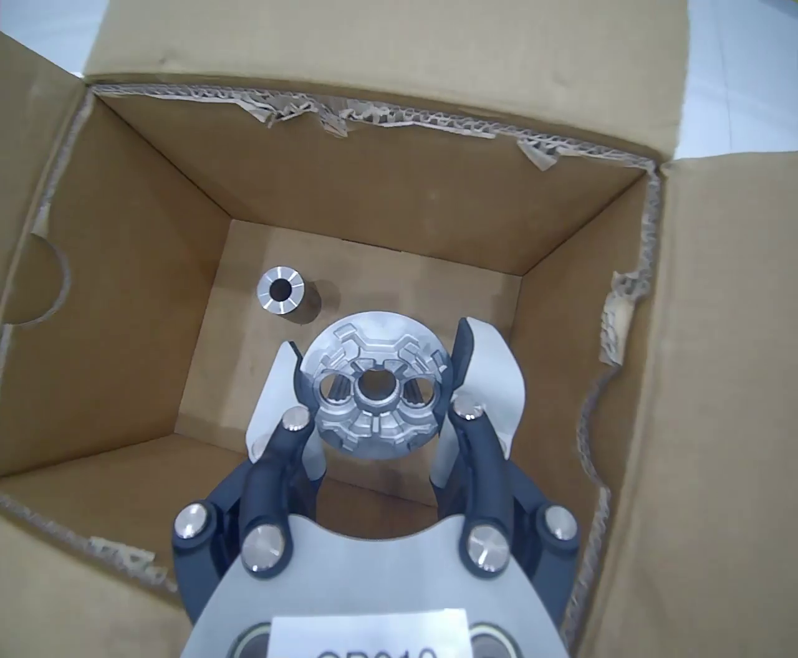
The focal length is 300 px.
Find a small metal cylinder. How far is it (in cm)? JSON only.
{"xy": [287, 295], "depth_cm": 25.0}
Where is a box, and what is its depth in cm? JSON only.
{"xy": [491, 184], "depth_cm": 16.2}
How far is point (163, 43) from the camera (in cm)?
13.9
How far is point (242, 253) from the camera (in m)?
0.29
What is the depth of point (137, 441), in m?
0.24
